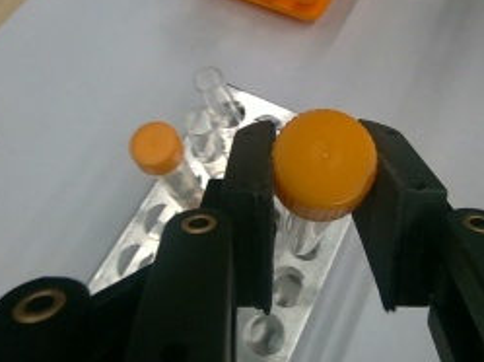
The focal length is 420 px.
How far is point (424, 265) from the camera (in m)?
0.077
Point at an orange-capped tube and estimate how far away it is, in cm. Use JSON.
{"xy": [156, 146], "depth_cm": 17.3}
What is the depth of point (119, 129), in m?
0.320
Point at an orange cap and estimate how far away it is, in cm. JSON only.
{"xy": [323, 146], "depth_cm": 8.7}
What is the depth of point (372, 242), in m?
0.088
